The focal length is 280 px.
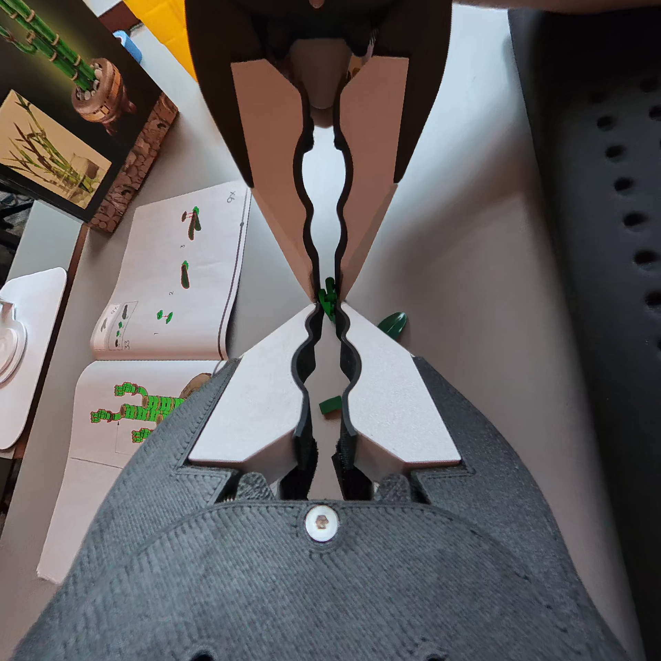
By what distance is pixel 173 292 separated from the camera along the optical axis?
28.2cm

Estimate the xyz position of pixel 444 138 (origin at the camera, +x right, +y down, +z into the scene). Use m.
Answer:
(0.090, -0.152, 0.220)

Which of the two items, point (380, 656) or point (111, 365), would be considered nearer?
point (380, 656)

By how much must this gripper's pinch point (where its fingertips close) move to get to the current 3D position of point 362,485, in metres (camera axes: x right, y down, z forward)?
(0.021, 0.113, 0.023)

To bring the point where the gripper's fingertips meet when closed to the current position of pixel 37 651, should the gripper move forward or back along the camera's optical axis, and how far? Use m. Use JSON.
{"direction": "back", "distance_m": 0.112}

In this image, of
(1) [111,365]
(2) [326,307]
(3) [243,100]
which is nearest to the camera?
(3) [243,100]

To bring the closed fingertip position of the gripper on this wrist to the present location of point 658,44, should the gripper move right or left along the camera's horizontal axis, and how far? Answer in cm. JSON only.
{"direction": "right", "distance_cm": 19.1}

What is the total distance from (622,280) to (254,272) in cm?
24.5

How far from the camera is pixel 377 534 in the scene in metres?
0.049

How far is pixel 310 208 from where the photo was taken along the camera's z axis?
0.130m

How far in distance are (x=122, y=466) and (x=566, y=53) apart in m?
0.458

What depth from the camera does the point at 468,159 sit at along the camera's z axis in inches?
8.20

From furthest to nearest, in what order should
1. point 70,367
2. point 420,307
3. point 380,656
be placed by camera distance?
point 70,367, point 420,307, point 380,656

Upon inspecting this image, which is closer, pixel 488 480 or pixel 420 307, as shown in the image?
pixel 488 480

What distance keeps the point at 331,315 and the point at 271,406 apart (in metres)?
0.078

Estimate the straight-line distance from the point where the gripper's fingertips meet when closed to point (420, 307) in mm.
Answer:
75

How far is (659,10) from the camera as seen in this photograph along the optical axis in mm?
166

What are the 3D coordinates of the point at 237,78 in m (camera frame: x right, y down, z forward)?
(-0.035, -0.094, 0.103)

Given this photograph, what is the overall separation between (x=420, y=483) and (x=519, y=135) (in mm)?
251

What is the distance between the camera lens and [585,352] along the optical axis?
0.146 m

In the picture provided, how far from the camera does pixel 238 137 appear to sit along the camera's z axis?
4.42 inches

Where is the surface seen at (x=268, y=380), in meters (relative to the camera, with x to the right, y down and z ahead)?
(-0.020, 0.016, 0.087)

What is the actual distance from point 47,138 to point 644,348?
498 millimetres

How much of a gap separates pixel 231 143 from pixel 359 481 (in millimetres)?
194

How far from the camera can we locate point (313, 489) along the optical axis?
0.610 ft

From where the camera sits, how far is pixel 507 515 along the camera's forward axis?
5.4cm
